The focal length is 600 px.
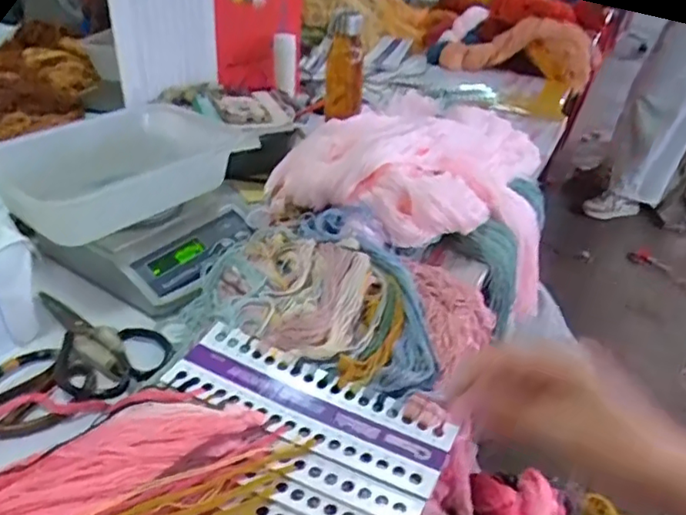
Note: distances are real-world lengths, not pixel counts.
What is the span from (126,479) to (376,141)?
48.7cm

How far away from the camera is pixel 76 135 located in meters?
0.755

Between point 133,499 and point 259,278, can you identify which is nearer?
point 133,499

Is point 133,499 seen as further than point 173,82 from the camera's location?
No

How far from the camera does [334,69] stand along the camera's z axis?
1022 mm

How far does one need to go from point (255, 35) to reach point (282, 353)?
771 mm

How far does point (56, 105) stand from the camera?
1.078 m

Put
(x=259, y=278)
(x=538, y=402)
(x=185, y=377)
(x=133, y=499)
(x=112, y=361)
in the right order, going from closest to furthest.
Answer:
(x=538, y=402) → (x=133, y=499) → (x=185, y=377) → (x=112, y=361) → (x=259, y=278)

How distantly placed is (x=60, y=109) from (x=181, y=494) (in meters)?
0.898

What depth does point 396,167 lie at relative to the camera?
738 mm

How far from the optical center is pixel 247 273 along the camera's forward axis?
65.1 cm

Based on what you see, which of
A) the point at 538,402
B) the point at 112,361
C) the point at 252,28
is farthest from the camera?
the point at 252,28

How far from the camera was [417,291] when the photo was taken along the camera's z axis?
650mm

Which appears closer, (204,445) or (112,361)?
(204,445)

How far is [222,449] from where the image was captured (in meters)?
0.442

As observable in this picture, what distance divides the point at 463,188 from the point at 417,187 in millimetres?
60

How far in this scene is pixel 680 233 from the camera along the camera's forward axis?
2.073 m

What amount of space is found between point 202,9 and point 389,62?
618mm

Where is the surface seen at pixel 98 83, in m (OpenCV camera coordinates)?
(-0.475, -0.337, 1.156)

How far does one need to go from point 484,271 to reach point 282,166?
31.4cm

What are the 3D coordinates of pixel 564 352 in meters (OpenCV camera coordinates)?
(0.452, 0.194, 1.218)

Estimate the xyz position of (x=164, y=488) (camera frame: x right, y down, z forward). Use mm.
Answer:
(-122, 158, 408)

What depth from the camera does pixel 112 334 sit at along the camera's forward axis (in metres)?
0.624
